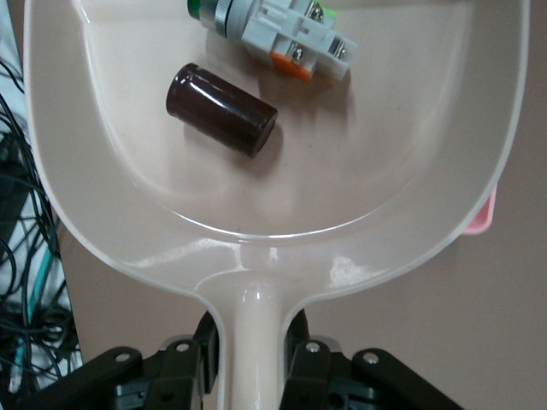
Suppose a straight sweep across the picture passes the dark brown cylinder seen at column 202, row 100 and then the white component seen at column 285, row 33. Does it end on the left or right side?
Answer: right
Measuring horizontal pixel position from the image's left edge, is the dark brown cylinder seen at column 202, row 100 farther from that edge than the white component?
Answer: no
